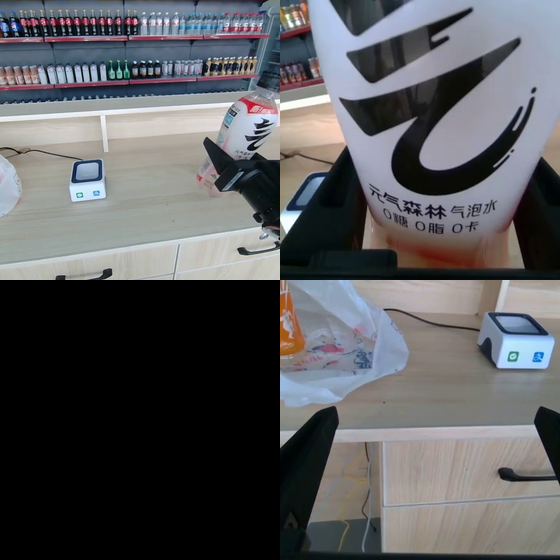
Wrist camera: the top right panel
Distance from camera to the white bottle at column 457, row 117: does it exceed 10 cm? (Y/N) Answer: N
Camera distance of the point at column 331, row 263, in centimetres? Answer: ~6.0 cm
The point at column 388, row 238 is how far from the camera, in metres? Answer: ~0.092 m
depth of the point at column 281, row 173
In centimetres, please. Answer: ~64.9 cm
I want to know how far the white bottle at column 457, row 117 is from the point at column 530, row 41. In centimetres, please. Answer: ~2.1 cm
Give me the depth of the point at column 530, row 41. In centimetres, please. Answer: ~5.0 cm
